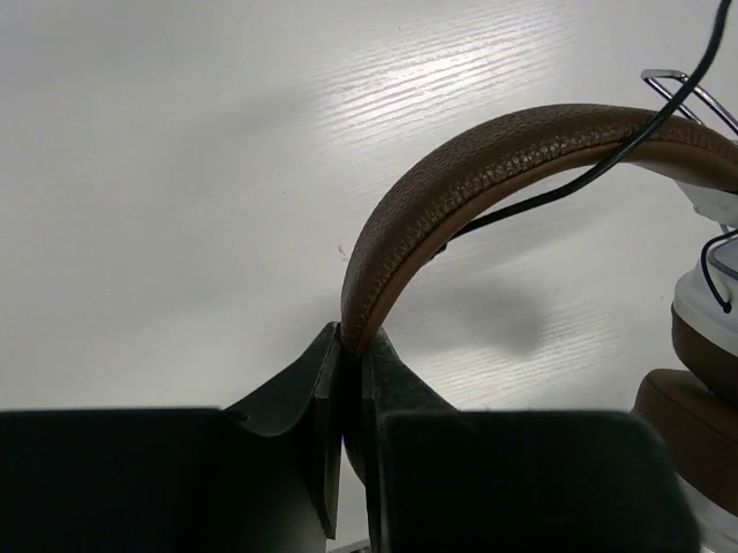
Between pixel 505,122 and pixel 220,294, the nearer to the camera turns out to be pixel 505,122.
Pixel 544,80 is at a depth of 28.0 cm.
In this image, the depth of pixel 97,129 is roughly 26.4 cm.
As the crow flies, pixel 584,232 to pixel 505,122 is 20.2 cm.
